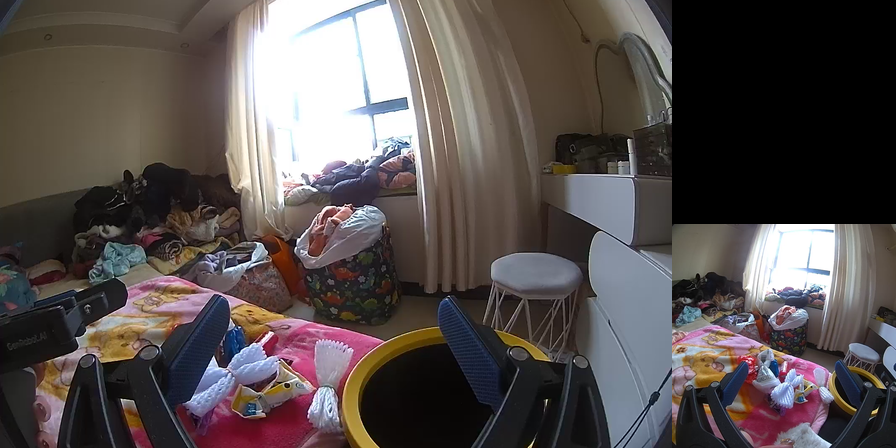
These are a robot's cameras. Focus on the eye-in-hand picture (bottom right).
Camera-to-spot at pixel (768, 367) range in mm?
340
Camera-to-pink blanket at (704, 358) range in mm?
364
Camera-to-spot at pixel (828, 378) range in mm?
405
Camera-to-spot at pixel (805, 409) range in mm?
243
Camera-to-spot at pixel (762, 303) range in mm?
1773
Camera-to-spot at pixel (771, 285) range in mm?
2053
What's the depth of the spot at pixel (841, 347) in this frame in mm?
1369
What is the distance between the camera and the spot at pixel (816, 324) in mm?
1481
